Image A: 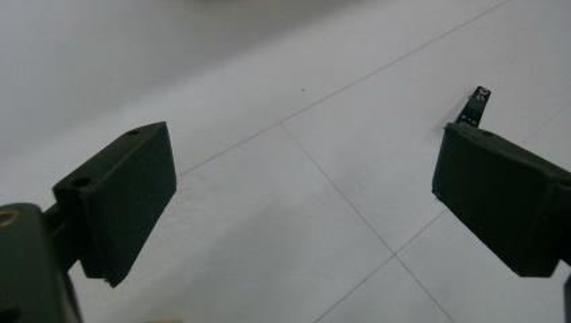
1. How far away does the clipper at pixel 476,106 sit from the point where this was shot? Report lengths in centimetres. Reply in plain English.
Somewhere near 17.4 centimeters.
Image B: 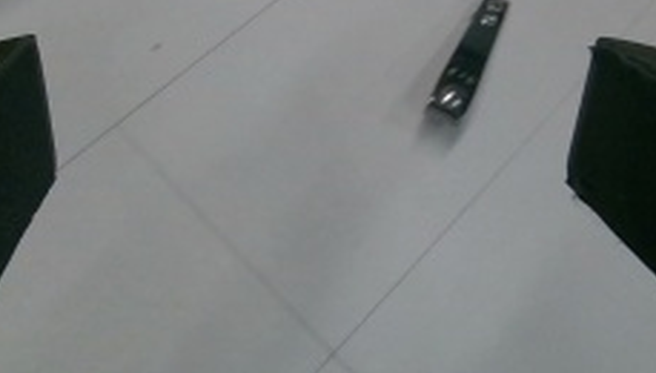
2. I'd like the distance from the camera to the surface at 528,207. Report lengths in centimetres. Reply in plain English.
Somewhere near 19.4 centimeters.
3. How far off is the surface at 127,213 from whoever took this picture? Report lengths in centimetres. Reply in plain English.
17.6 centimeters, roughly.
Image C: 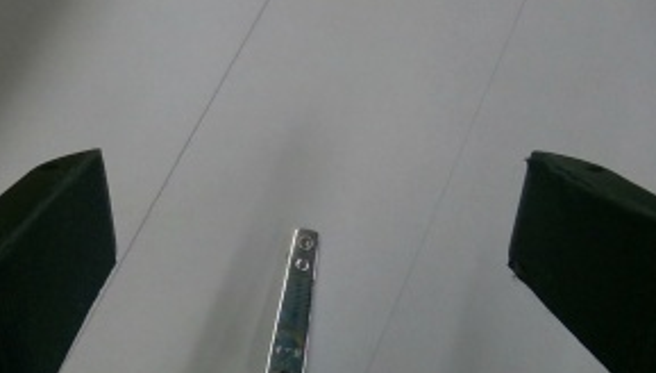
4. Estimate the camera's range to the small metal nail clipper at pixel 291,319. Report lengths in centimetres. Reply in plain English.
About 15.8 centimeters from the camera.
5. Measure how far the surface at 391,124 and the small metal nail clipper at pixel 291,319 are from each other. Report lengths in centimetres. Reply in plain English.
Estimated: 8.2 centimeters.
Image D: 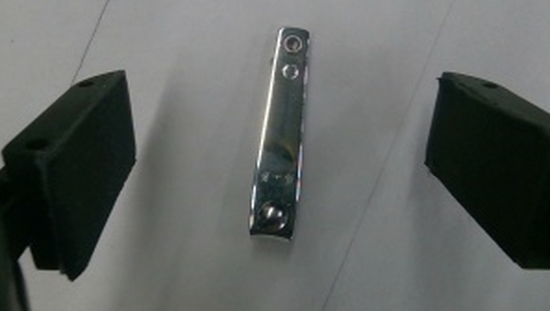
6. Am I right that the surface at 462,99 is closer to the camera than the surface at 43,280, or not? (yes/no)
Yes
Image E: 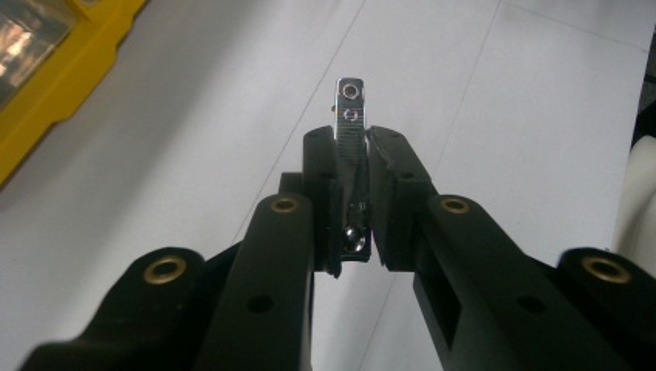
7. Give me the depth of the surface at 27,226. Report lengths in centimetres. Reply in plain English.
Roughly 19.6 centimeters.
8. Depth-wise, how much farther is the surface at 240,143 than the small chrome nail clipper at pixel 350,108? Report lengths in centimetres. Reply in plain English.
About 11.0 centimeters.
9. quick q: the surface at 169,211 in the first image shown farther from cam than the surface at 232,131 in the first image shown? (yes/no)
No
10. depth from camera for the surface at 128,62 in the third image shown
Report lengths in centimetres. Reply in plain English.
Somewhere near 18.4 centimeters.
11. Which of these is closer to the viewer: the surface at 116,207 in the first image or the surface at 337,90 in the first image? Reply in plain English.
Should be the surface at 116,207 in the first image.
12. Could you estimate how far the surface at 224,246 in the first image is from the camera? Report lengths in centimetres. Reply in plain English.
About 13.0 centimeters.
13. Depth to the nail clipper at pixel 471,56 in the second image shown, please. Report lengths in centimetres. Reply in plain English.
Approximately 20.0 centimeters.
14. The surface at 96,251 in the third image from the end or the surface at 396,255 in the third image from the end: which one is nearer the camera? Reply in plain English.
The surface at 96,251 in the third image from the end is nearer.
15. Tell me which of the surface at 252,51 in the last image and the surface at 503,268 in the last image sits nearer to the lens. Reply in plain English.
I'd say the surface at 503,268 in the last image.
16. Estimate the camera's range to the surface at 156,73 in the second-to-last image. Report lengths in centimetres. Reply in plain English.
The camera is 11.2 centimeters from the surface at 156,73 in the second-to-last image.
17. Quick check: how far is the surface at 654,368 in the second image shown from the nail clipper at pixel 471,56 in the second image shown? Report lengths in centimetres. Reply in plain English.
Estimated: 10.2 centimeters.
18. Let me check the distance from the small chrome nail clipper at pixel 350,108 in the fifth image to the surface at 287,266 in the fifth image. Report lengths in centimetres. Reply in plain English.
I'd say 5.8 centimeters.
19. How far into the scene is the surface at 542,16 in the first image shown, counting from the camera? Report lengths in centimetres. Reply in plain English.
24.2 centimeters, roughly.
